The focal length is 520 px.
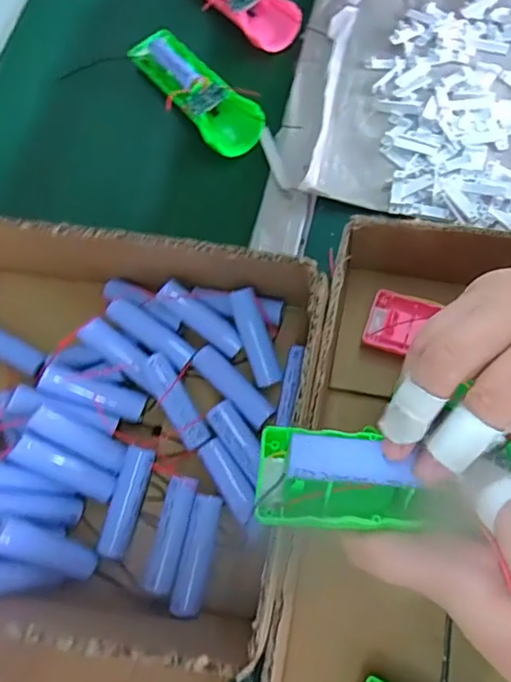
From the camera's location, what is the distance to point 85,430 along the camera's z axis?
0.368m

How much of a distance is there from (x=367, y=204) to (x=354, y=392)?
16.1cm

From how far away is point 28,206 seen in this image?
55.6cm

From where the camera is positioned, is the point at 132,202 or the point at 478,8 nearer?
the point at 478,8

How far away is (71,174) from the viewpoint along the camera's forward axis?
0.556 meters

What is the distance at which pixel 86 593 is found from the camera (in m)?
0.346

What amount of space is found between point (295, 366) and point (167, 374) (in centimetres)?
8.4

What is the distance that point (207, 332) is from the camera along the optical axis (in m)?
0.368

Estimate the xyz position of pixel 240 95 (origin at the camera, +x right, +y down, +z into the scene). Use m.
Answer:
(-0.008, -0.219, 0.452)

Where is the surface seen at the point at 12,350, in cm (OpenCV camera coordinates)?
(-16.4, 0.2, 40.7)

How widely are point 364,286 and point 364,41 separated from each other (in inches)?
10.02

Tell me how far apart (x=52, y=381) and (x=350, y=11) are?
427 millimetres

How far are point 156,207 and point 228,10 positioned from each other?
0.207 m

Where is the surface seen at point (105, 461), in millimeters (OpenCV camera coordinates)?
(-90, 75, 368)

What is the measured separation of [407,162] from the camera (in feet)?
1.406

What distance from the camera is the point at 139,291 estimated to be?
386mm

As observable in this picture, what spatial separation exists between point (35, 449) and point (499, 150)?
42.2 centimetres

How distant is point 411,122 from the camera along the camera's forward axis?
0.435 m

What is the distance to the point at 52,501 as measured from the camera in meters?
0.361
